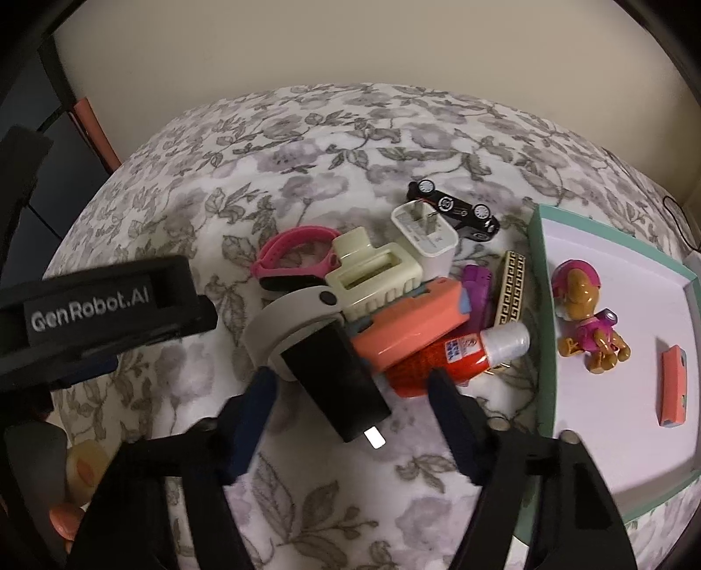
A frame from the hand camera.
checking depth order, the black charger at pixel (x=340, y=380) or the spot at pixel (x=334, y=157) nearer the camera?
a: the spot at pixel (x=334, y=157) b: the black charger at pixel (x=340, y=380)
b
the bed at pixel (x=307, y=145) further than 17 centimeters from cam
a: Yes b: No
a
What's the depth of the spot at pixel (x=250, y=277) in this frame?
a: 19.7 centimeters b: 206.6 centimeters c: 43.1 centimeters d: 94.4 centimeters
a
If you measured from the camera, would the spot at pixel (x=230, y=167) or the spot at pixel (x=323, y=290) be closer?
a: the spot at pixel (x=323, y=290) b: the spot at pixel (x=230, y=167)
a
